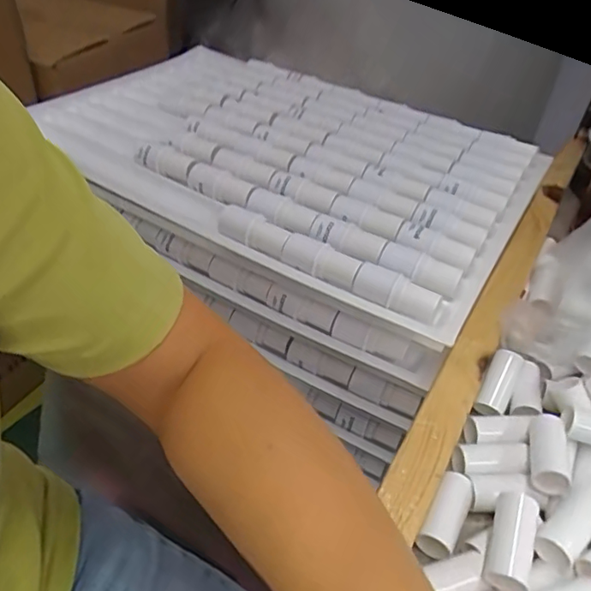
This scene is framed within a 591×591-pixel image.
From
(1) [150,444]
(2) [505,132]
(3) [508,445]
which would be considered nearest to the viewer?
(3) [508,445]

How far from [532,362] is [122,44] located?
99.4 cm

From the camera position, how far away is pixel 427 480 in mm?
309

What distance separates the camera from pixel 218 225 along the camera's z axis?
0.409 metres

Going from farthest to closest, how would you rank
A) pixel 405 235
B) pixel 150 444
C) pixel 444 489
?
pixel 150 444, pixel 405 235, pixel 444 489

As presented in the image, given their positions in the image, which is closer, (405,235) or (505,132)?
(405,235)

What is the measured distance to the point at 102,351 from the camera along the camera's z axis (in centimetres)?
24.7

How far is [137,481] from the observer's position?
0.680m

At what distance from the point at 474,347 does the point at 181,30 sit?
1.360 m

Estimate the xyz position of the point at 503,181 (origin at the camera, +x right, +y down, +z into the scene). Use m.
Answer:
(0.181, -0.100, 0.463)

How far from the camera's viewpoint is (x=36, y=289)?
0.228m

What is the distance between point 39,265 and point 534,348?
306 mm

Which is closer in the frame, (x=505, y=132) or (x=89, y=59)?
(x=505, y=132)

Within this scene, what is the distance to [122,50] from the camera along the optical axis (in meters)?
1.055

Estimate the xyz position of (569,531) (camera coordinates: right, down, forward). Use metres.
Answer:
(0.150, 0.129, 0.290)

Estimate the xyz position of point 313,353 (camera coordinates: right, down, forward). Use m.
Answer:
(0.015, 0.047, 0.432)

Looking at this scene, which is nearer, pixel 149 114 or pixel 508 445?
pixel 508 445

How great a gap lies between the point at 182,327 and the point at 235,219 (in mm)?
143

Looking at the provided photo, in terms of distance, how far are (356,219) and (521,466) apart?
0.204m

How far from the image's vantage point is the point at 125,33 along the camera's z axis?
1.002 m

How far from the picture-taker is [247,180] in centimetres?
43.9

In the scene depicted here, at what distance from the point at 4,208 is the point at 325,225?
9.08 inches

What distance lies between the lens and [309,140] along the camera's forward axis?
49.2 cm
